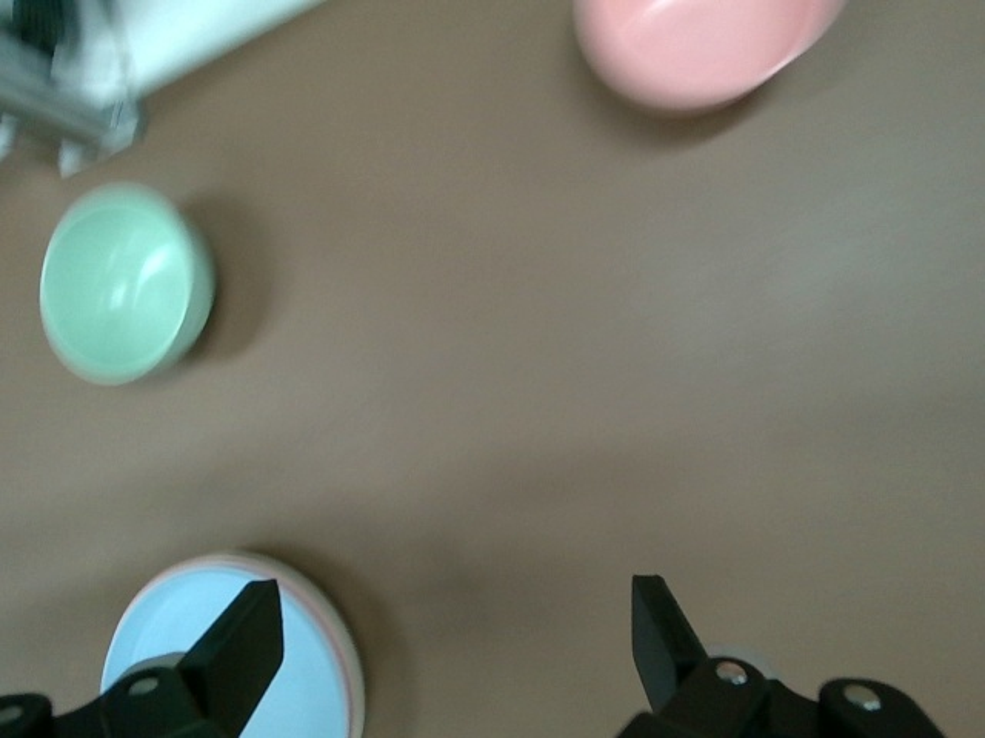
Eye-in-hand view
The pale pink plate at column 671, row 54 sits 38 centimetres from the camera.
With respect to the gripper tips, the lateral displacement of the pale pink plate at column 671, row 54 is 12 centimetres to the right.
The end-effector-frame vertical offset from the gripper line to the pale pink plate at column 671, row 54 comes out to 24 centimetres up.
